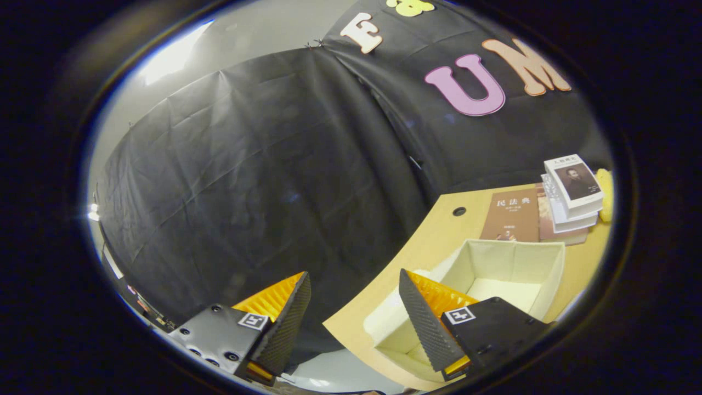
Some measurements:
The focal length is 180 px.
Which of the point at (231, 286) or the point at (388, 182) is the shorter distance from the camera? The point at (231, 286) is closer to the camera.
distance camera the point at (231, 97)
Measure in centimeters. 54.2 centimeters or so.
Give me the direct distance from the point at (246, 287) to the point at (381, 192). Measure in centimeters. It's about 79.1 centimeters.
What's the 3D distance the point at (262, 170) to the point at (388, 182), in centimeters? Roughly 58.1 centimeters in a straight line.
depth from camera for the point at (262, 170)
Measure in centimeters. It's about 62.8 centimeters away.
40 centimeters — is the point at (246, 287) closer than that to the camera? no
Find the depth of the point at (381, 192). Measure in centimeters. That's 86.9 centimeters.
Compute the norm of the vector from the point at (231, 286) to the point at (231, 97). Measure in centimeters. That's roughly 96.0 centimeters.
